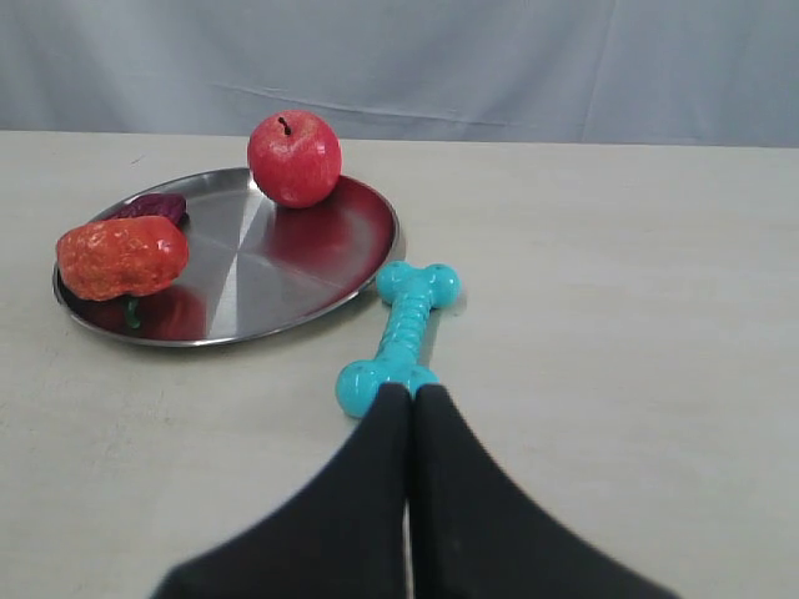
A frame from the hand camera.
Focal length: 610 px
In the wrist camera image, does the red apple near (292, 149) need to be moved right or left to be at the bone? Right
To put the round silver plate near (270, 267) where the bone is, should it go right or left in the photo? Right
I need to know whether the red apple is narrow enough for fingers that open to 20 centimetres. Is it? Yes
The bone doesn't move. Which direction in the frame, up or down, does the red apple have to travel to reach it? Down
